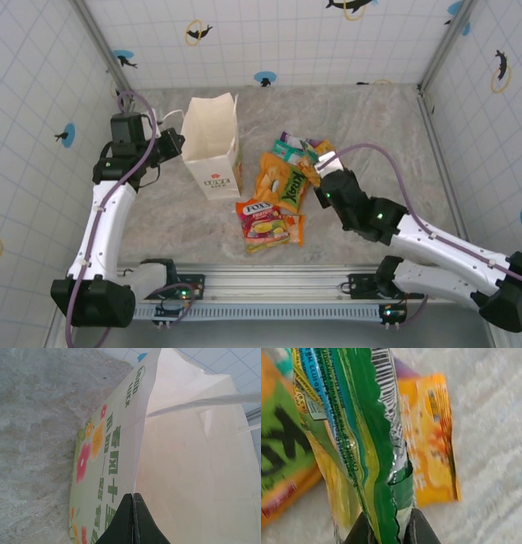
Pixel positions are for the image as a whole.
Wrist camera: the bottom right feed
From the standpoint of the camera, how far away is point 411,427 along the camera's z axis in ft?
0.974

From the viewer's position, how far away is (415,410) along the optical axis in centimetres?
30.0

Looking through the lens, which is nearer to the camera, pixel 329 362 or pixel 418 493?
pixel 329 362

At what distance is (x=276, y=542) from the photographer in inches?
10.05

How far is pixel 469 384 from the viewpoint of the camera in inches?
16.31

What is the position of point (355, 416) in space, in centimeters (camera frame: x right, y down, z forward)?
(-0.8, -0.7, 7.1)

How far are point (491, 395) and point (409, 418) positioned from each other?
0.575ft

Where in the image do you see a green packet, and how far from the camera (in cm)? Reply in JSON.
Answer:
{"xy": [342, 380], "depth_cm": 6.9}

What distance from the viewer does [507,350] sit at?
18.83 inches

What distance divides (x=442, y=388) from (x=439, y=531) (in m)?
0.141

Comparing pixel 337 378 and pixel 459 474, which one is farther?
pixel 459 474

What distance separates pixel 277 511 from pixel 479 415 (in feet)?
0.865

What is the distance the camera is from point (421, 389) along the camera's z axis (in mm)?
305

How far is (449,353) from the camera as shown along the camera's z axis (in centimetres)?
42.8

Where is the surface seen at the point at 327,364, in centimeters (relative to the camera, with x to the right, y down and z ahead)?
(-1.5, -1.9, 7.0)

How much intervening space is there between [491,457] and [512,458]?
3.0 cm

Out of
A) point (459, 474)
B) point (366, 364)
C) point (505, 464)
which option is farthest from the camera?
point (505, 464)

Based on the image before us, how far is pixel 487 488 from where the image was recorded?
13.70 inches
